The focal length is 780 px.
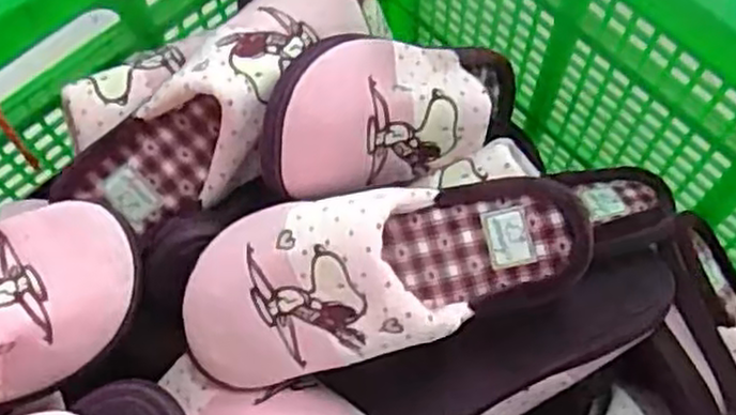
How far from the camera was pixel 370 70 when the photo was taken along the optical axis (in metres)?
0.485

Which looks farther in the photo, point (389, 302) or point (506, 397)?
point (506, 397)

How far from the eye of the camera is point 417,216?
469mm

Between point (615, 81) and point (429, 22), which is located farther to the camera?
point (429, 22)

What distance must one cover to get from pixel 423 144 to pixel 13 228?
248 mm

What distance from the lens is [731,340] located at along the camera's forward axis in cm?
52.7

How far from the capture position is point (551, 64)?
0.612m

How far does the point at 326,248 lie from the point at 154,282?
0.434 ft

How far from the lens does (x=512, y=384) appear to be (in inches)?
20.52

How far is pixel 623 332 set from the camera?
0.519m

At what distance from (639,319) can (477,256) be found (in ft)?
0.451

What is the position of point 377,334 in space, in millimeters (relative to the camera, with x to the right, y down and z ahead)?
(5, 70, 433)

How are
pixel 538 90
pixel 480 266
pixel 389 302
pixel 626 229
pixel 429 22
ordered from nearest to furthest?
pixel 389 302 → pixel 480 266 → pixel 626 229 → pixel 538 90 → pixel 429 22

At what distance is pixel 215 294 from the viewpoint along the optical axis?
451 mm

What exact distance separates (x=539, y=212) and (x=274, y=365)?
18.1 centimetres

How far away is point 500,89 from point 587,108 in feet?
0.231

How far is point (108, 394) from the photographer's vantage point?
0.441m

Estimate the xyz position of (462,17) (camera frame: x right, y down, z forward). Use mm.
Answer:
(81, -163, 671)

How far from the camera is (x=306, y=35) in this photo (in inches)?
19.51

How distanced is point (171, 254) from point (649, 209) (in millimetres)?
317

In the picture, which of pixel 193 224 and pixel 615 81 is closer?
pixel 193 224

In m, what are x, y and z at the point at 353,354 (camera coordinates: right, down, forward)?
(-0.008, 0.084, 0.446)

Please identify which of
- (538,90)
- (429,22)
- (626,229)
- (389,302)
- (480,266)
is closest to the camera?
(389,302)
